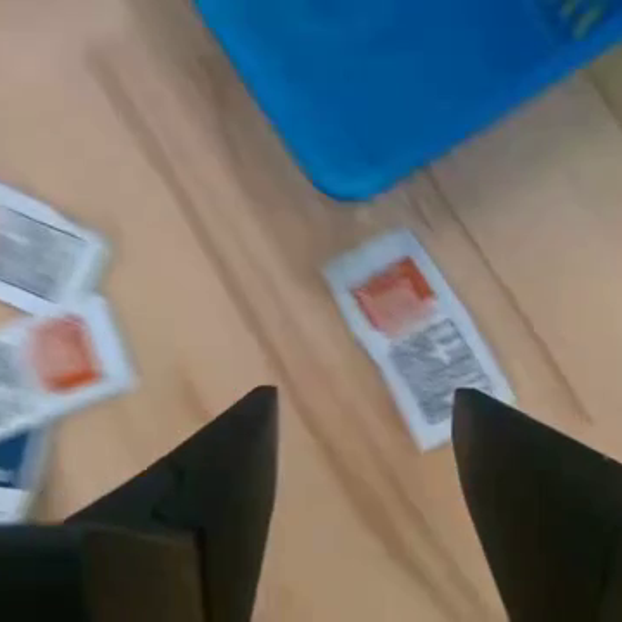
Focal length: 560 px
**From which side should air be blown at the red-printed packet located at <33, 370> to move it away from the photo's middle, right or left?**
right

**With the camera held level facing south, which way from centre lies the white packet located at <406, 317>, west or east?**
west

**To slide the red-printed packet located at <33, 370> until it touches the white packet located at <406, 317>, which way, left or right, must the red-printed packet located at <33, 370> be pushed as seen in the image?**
right

